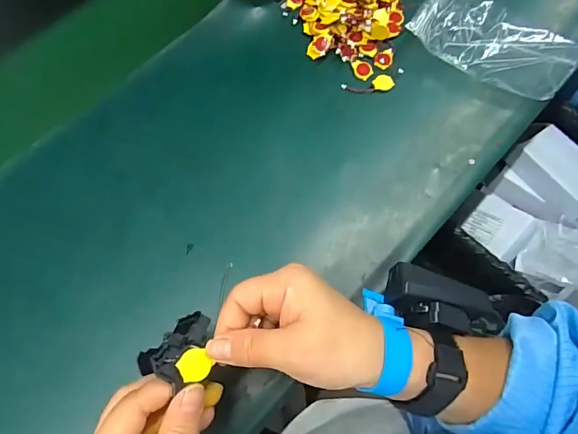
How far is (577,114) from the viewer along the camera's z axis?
2.180 ft

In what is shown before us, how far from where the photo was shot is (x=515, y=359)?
27.9cm

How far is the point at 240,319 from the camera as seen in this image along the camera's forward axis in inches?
10.95

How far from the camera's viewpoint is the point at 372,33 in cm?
48.6

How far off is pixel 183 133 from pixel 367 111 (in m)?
0.203

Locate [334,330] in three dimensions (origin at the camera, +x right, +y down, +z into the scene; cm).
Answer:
(2.8, 6.8, 25.4)

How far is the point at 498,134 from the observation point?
45.3 cm

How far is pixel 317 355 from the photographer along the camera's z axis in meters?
0.247

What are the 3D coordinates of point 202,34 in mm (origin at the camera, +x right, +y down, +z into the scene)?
(-97, -204, 472)

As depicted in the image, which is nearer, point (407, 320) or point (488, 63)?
point (407, 320)

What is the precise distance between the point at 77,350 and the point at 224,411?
0.501ft

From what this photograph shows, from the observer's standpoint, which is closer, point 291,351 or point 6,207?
point 291,351

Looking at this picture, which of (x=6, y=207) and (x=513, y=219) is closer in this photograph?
(x=6, y=207)

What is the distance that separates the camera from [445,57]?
49.0cm

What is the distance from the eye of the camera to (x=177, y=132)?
44.1 cm

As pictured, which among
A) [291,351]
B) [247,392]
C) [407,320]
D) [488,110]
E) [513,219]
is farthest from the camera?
[513,219]

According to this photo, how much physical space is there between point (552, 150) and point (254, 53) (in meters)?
0.479

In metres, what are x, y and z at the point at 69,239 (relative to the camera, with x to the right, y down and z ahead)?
(-0.205, 0.021, 0.393)

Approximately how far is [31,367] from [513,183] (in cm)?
67.8

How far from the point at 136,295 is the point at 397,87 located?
35.9 centimetres

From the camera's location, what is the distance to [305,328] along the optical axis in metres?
0.252

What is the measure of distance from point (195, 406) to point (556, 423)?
226mm

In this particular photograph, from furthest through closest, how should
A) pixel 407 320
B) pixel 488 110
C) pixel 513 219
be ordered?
pixel 513 219, pixel 488 110, pixel 407 320
